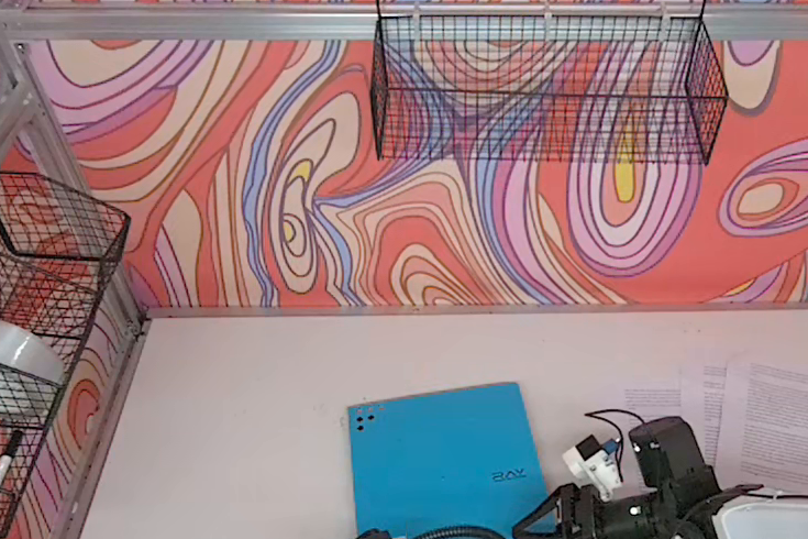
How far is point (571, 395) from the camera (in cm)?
113.3
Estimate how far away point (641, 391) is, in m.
1.139
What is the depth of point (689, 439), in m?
0.802
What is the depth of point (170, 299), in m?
1.257
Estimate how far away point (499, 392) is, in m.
1.109
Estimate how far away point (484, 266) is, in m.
1.226
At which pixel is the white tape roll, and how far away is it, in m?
(22, 347), 0.756 m
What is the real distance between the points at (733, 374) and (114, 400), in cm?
90.7
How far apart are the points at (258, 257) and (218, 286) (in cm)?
9.0
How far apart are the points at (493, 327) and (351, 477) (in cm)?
37.3
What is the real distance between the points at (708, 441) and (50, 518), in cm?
87.1
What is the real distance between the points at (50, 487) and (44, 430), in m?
0.316
